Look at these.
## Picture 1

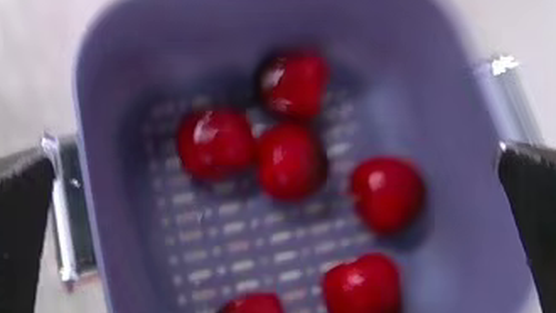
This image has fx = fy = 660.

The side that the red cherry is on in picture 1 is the right.
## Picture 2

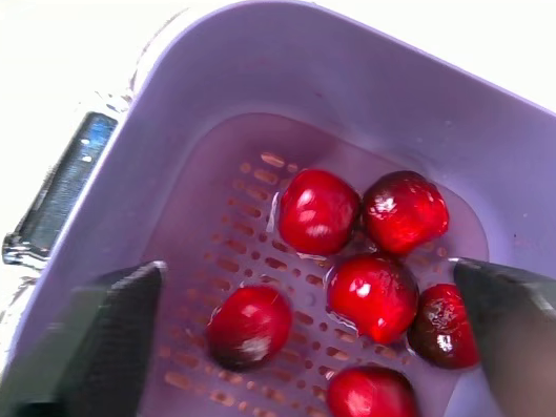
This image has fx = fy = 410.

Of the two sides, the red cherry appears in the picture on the right.
